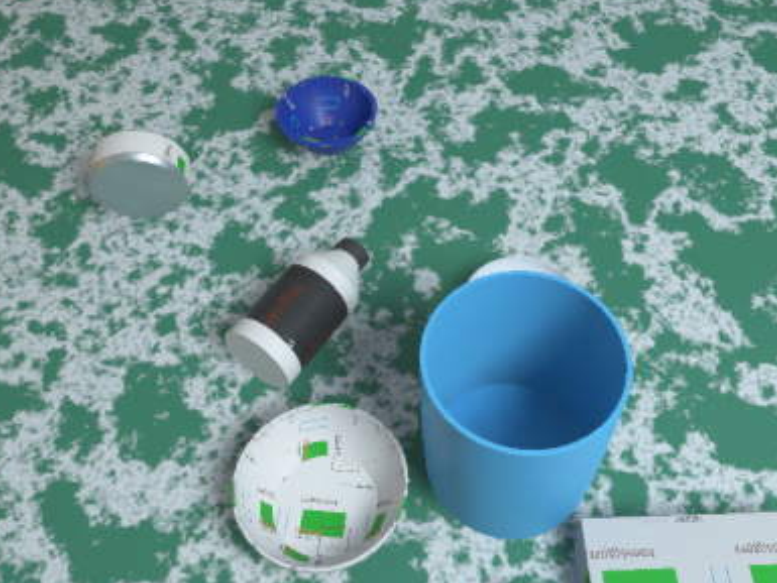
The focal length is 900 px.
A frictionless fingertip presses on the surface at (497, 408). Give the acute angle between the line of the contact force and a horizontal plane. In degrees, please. 90
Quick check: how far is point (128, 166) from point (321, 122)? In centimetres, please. 20.3
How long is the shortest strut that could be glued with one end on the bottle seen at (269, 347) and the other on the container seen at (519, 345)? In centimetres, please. 10.1
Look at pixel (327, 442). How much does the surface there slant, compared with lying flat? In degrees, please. 54
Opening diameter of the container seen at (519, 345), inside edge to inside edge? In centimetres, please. 12.5
